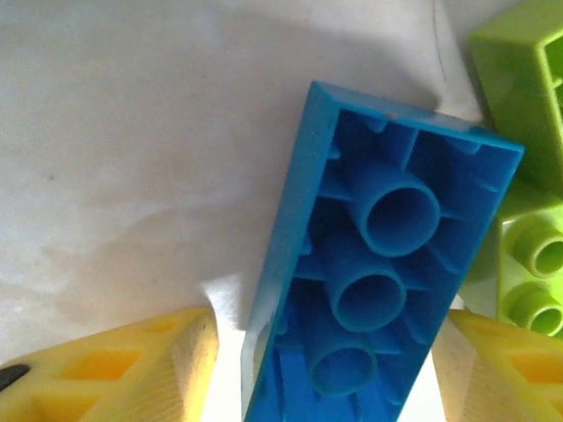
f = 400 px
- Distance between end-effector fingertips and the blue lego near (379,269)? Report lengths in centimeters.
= 3.3
